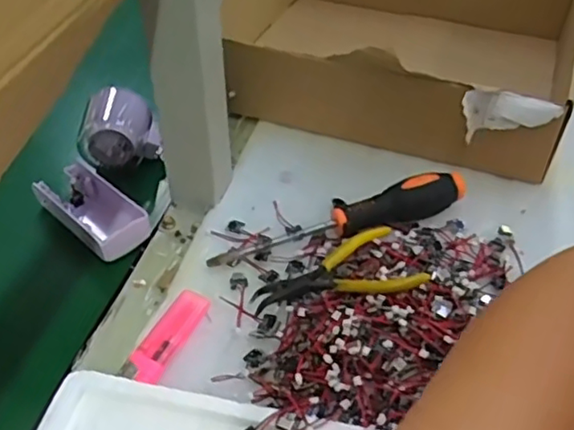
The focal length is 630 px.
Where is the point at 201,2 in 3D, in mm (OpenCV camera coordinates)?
(-54, -133, 391)

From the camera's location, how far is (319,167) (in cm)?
53.6

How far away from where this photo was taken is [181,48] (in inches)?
16.13

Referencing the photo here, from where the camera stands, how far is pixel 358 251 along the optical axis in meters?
0.458

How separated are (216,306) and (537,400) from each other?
0.223 meters

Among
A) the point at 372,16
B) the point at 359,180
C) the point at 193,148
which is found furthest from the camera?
the point at 372,16

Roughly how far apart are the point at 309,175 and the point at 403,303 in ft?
0.521

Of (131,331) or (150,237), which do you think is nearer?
(131,331)

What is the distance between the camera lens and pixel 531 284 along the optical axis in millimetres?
328

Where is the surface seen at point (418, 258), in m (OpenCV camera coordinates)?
(0.094, 0.031, 0.448)

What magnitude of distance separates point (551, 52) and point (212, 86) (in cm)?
44.6

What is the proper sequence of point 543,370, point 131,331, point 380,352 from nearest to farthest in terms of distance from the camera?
point 543,370, point 380,352, point 131,331

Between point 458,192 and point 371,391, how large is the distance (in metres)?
0.185

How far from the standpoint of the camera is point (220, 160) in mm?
483

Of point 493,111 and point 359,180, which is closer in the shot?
point 493,111

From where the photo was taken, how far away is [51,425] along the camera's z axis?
1.122ft

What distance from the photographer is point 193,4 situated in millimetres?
389

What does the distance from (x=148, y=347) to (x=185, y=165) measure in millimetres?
148

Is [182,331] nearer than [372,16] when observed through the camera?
Yes

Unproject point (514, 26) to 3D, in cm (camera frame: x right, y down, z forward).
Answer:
(25.3, -21.0, 69.5)

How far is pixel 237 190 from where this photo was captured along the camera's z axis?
1.651 feet

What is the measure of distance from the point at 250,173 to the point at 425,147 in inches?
5.93

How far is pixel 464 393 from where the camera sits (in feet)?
0.883
